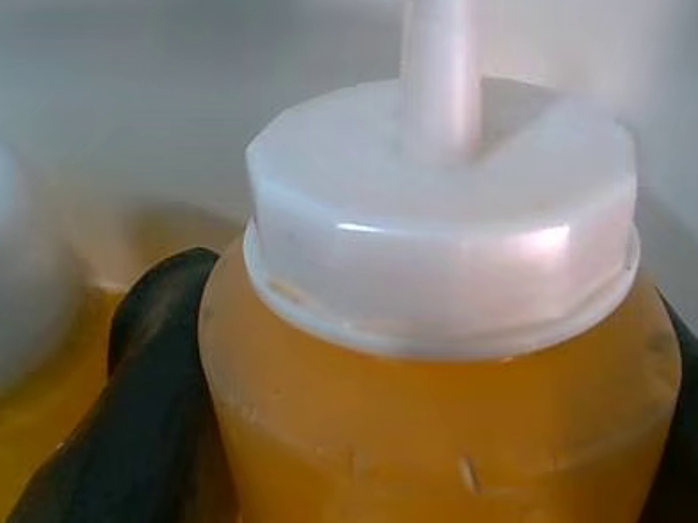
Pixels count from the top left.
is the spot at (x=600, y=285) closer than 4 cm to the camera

no

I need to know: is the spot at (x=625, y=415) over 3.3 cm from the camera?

yes

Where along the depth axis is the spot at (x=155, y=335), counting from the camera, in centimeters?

Roughly 7.0 cm.

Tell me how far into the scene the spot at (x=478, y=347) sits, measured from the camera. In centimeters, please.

About 5.8 cm from the camera.

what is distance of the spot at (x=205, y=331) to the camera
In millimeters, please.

It's roughly 66 mm from the lens.

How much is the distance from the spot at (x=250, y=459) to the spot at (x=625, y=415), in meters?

About 0.032 m apart.

